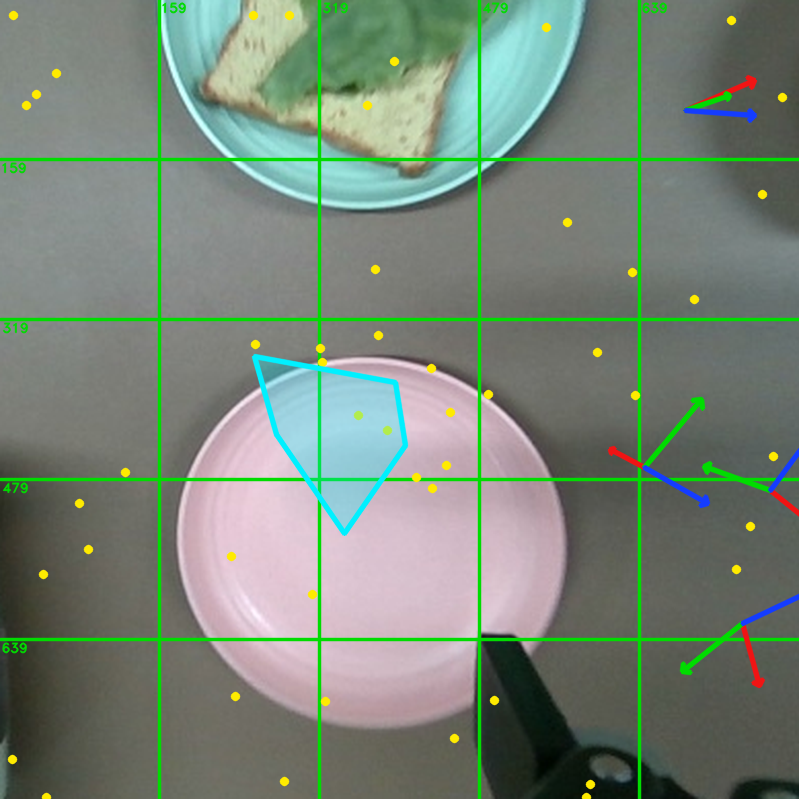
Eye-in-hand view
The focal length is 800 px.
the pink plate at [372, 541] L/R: right
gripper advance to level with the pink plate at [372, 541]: 26.4 centimeters
